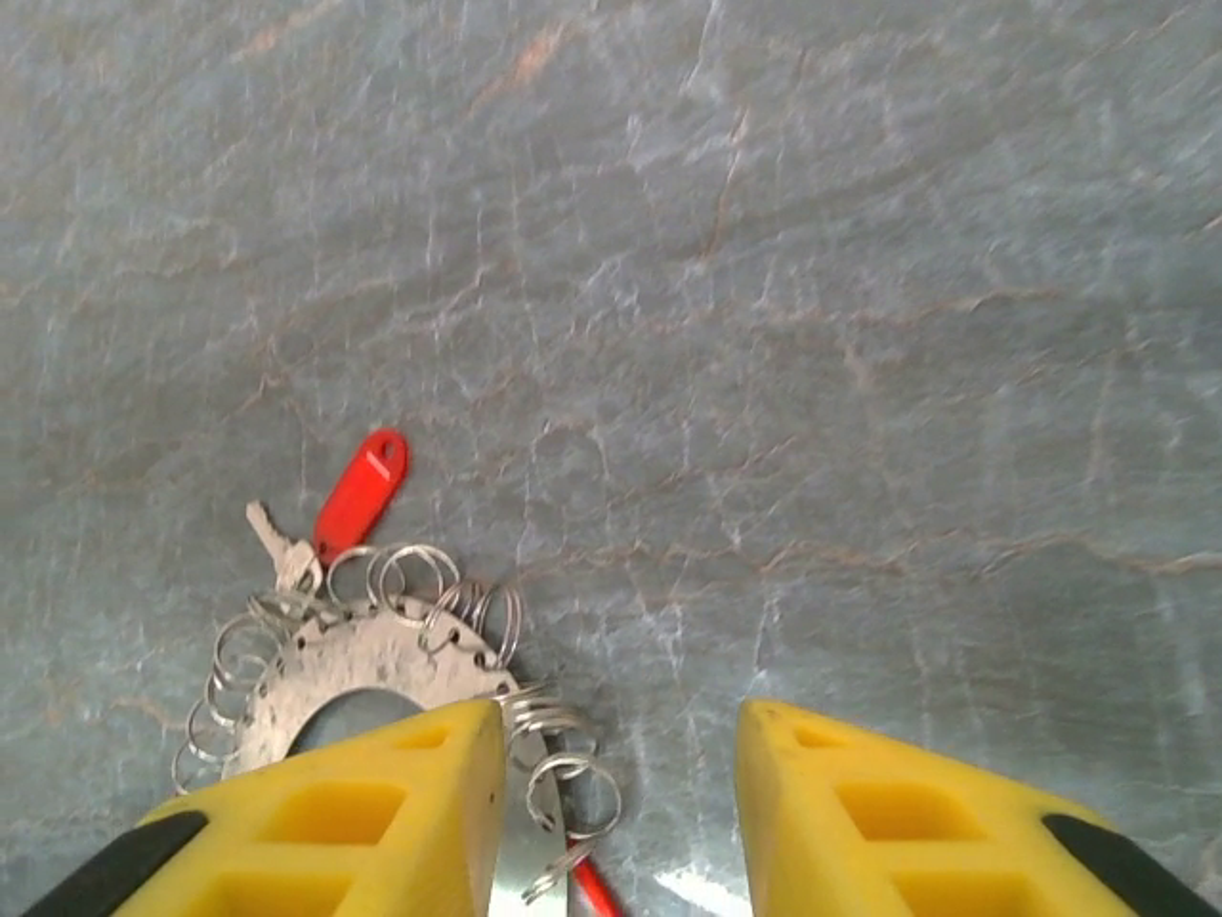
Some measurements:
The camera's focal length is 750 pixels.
Please estimate the real-world length of the red-tagged key located at column 367, row 486, taking its longest visible dimension.
a. 33.4 centimetres b. 17.7 centimetres c. 9.4 centimetres d. 5.0 centimetres
-> d
